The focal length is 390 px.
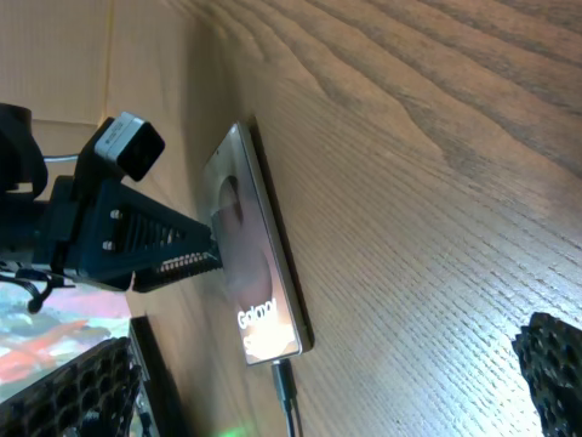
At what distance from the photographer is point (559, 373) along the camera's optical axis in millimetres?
69

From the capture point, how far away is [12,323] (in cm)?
89.3

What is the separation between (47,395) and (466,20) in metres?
0.168

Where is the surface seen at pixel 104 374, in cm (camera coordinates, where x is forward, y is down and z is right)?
(9.0, 3.5, -4.2)

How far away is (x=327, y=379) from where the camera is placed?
0.222 metres

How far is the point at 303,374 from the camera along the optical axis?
0.792 ft

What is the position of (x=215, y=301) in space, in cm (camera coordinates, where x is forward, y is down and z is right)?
(35.0, 7.3, -6.6)

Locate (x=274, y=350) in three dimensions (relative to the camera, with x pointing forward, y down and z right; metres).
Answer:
(0.251, 0.083, -0.010)

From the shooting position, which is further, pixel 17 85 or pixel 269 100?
pixel 17 85

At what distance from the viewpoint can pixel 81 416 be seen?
84mm

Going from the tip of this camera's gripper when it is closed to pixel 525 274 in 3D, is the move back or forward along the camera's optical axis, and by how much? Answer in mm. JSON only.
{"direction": "forward", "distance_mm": 35}

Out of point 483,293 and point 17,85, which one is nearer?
point 483,293

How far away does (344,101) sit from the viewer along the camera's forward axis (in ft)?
0.658

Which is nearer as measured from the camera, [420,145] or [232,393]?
[420,145]

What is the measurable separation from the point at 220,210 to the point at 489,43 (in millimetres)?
221

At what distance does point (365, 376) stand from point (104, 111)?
0.709 meters

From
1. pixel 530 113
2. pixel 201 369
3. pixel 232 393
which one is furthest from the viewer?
pixel 201 369

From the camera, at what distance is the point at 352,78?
195 mm

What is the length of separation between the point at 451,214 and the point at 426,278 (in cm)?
3.0

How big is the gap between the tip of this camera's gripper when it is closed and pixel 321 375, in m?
0.144

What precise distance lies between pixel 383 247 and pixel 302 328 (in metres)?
0.082

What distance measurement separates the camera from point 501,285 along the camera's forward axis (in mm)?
137

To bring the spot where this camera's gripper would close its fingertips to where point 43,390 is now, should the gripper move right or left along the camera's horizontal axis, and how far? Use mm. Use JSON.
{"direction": "left", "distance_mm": 50}

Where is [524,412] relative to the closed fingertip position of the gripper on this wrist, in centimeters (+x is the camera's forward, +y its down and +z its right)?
(-1.5, 0.7, 4.4)

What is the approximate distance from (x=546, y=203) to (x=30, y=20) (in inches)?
30.34

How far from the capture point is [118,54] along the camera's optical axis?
62.3 centimetres

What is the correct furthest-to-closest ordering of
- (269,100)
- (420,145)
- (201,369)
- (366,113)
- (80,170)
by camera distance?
(201,369)
(80,170)
(269,100)
(366,113)
(420,145)
